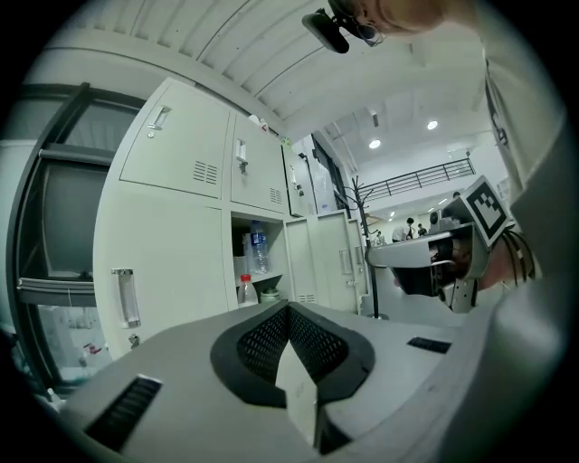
Looking at this photo, what's the depth of pixel x=261, y=267?
[1] 0.310 m [2] 0.882 m [3] 0.523 m [4] 0.184 m
3
Can you tell me which is farther away, pixel x=287, y=260 or pixel x=379, y=184?
[1] pixel x=379, y=184 [2] pixel x=287, y=260
1
Kindly provide the distance between pixel x=379, y=184 and pixel x=306, y=296.
[1] 1.352 m [2] 6.154 m [3] 2.885 m [4] 13.128 m
2
